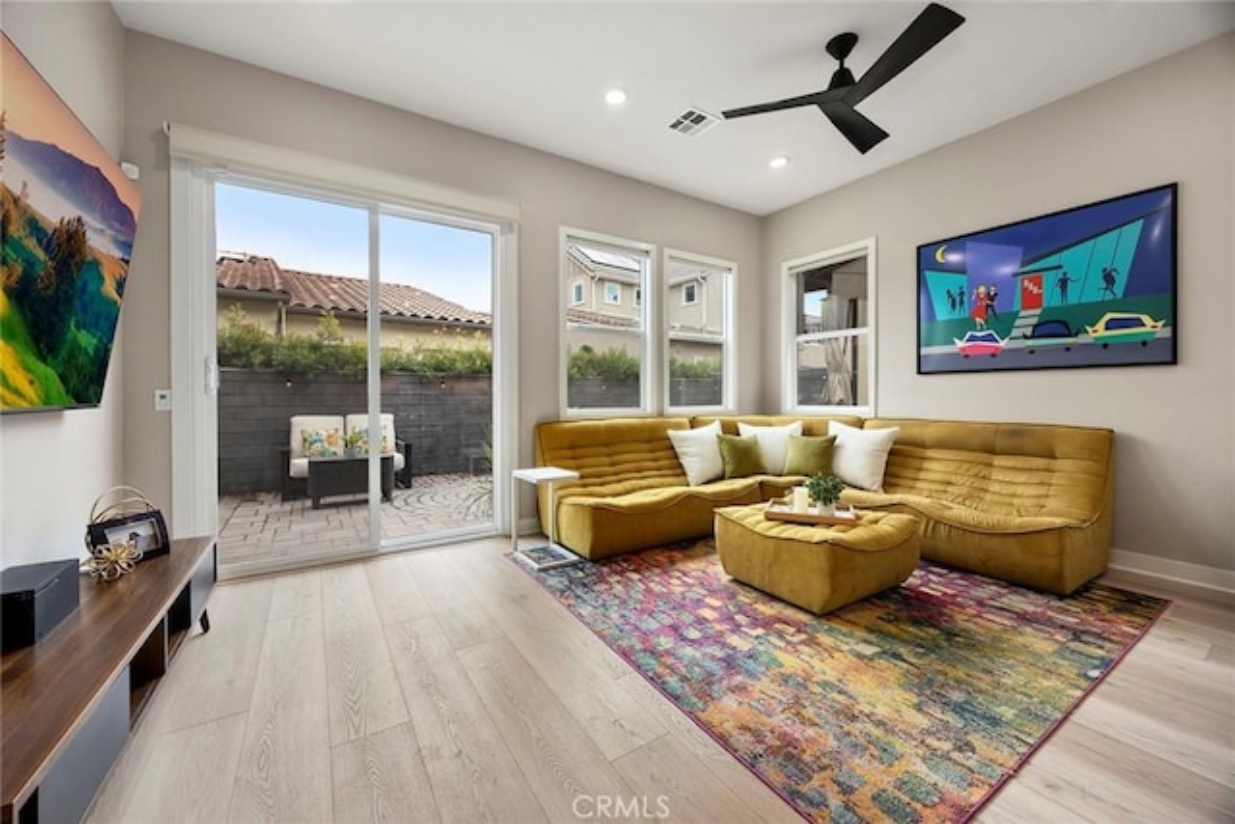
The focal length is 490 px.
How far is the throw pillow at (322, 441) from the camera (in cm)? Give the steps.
Endpoints: (301, 443), (343, 443)
Real span ≈ 27.6 cm
Span in the image = 343 − 301 = 42 px
Distance from the camera = focal length × real span ÷ span in the image = 490 × 27.6 ÷ 42 = 322.0 cm
